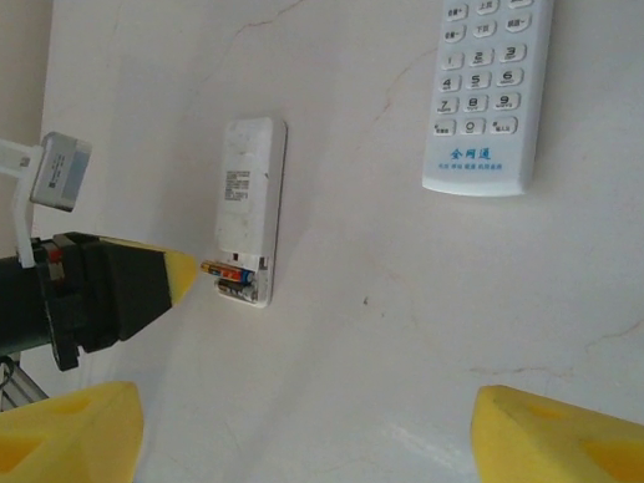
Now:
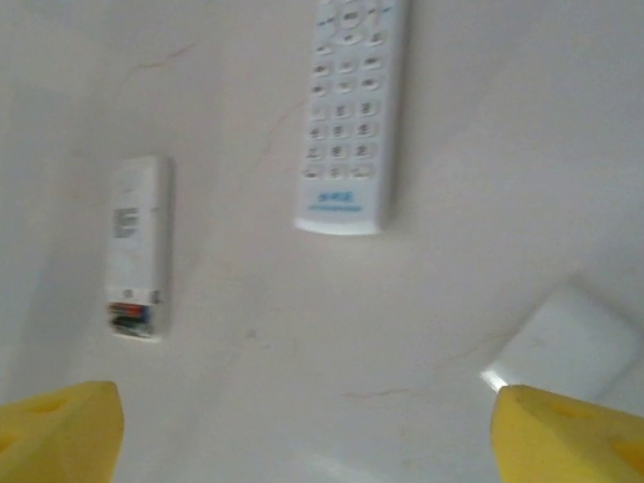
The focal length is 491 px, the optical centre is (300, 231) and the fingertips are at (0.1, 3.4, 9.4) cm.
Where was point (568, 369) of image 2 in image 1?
out of view
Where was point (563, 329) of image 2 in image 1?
out of view
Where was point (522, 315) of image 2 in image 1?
out of view
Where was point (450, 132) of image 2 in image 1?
[610, 80]
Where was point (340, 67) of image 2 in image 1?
[479, 8]
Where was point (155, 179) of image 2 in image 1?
[269, 142]
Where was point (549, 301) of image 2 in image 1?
out of view
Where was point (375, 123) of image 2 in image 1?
[521, 70]
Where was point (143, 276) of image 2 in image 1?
[252, 242]
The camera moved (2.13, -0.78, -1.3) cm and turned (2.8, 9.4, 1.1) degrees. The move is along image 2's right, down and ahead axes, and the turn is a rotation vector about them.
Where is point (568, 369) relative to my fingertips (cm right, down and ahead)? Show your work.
Match in image 1: out of view, so can't triangulate
Depth by eye ≈ 19.6 cm
Right of the camera = (x − centre x) × depth / focal length = (568 − 300) × 19.6 / 491 = 10.7 cm
Down from the camera = (y − centre y) × depth / focal length = (369 − 231) × 19.6 / 491 = 5.5 cm
From the fingertips = (right, down, depth) − fingertips = (10.7, 5.5, 19.6) − (0.1, 3.4, 9.4) = (10.6, 2.1, 10.2) cm
Between the fingers? no
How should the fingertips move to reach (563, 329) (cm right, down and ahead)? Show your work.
Match in image 1: out of view, so can't triangulate
Depth by eye ≈ 19.5 cm
Right of the camera ≈ 10.6 cm
Down from the camera ≈ 3.9 cm
From the fingertips = (right, down, depth) − fingertips = (10.6, 3.9, 19.5) − (0.1, 3.4, 9.4) = (10.5, 0.5, 10.1) cm
Between the fingers? no
